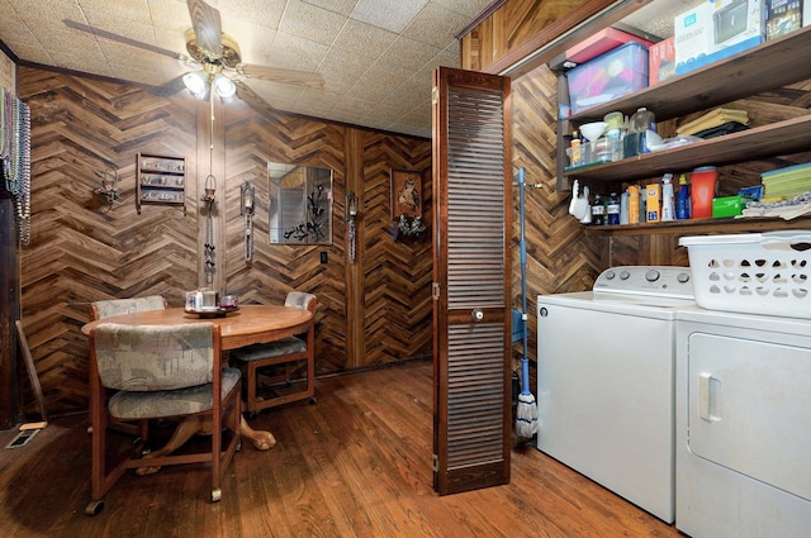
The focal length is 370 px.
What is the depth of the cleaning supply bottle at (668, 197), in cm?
206.2
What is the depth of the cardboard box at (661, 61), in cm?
190.8
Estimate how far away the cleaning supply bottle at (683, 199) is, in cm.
203.9
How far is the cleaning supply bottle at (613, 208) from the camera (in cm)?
232.6
